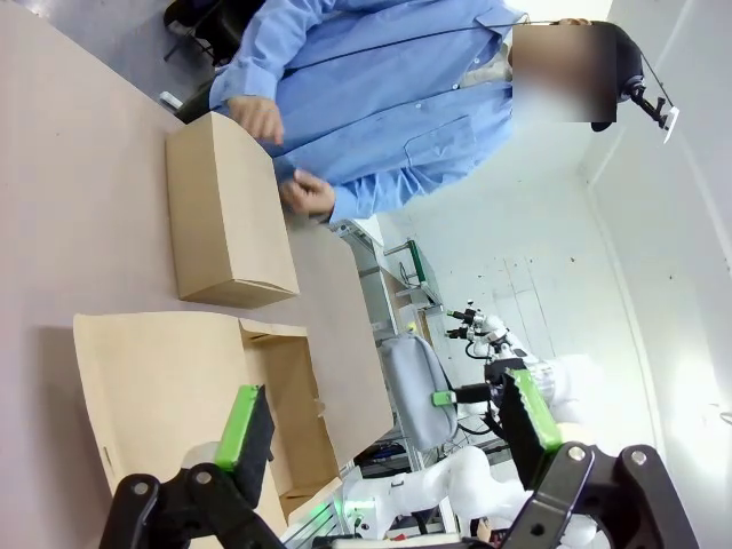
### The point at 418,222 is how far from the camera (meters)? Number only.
3.885

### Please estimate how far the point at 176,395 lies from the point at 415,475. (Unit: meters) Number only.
0.850

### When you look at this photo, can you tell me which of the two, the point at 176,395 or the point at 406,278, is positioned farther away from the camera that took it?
point at 406,278

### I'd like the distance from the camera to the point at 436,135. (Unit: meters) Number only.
0.752

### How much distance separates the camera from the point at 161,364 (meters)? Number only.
0.323

